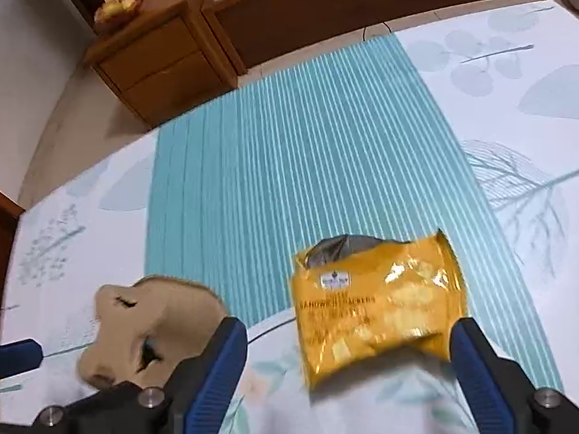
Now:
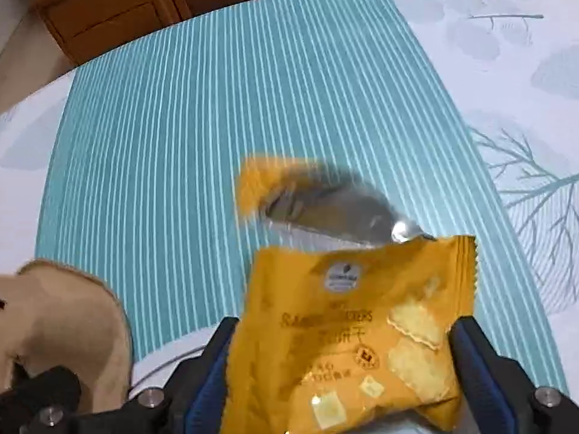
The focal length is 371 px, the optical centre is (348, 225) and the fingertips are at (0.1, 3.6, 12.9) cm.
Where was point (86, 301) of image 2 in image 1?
[195, 299]
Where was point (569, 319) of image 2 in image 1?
[548, 294]
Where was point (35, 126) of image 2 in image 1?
[130, 174]
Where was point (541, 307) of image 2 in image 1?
[524, 286]
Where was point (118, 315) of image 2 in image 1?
[220, 308]
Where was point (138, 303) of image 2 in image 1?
[233, 299]
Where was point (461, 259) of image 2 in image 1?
[447, 250]
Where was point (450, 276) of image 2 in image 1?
[444, 262]
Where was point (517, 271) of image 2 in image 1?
[504, 259]
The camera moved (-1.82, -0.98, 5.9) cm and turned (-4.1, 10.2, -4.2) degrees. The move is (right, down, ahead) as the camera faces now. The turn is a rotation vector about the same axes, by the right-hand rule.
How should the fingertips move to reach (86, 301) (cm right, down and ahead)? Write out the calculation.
Match in image 1: (195, 299)
Lens distortion: too large to triangulate
Estimated depth ≈ 11.7 cm
Right of the camera ≈ -10.3 cm
Down from the camera ≈ 3.0 cm
Offset = (right, down, depth) - fingertips = (-10.3, 3.0, 11.7) - (0.1, 3.6, 12.9) = (-10.4, -0.6, -1.2) cm
Between the fingers? no
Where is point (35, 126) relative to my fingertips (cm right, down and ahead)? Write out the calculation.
Match in image 1: (130, 174)
Lens distortion: too large to triangulate
Estimated depth ≈ 17.9 cm
Right of the camera ≈ -21.3 cm
Down from the camera ≈ -6.8 cm
Offset = (right, down, depth) - fingertips = (-21.3, -6.8, 17.9) - (0.1, 3.6, 12.9) = (-21.4, -10.4, 5.0) cm
Between the fingers? no
